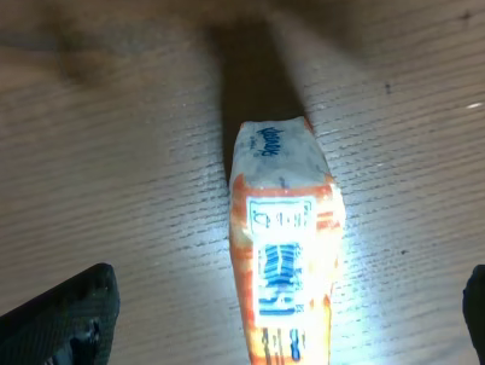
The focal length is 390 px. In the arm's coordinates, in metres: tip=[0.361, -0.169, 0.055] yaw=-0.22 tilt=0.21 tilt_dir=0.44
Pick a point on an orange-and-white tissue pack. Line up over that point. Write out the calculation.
Orange-and-white tissue pack: at (288, 214)
Where the gripper would land: (276, 257)
Offset right in the image ≈ 0.003 m
Offset up in the image ≈ 0.013 m
Image right, in the arm's axes = (cos(yaw), sin(yaw)) = (cos(-0.22), sin(-0.22)) = (0.976, -0.218)
Image up, in the arm's axes = (-sin(yaw), cos(yaw)) = (0.218, 0.976)
Move = offset right · image right + offset up · image up = 0.003 · (0.976, -0.218) + 0.013 · (0.218, 0.976) = (0.006, 0.012) m
Goal = tip + move = (0.361, -0.169) + (0.006, 0.012) = (0.367, -0.157) m
Length of the move = √(0.006² + 0.012²) = 0.013 m
Already lined up (within 0.02 m)? 0.013 < 0.02, so yes
